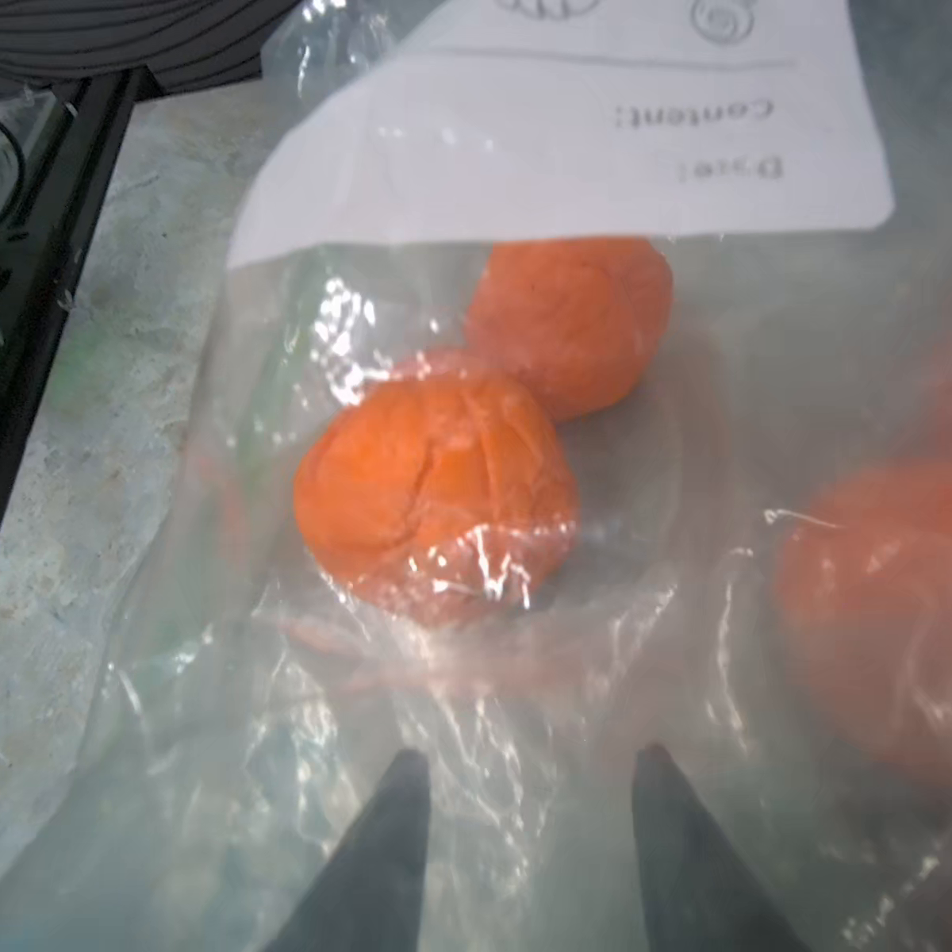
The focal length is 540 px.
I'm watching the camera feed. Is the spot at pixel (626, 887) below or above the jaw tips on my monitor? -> below
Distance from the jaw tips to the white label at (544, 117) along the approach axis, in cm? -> 2.9
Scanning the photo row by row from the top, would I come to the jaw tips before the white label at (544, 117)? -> no
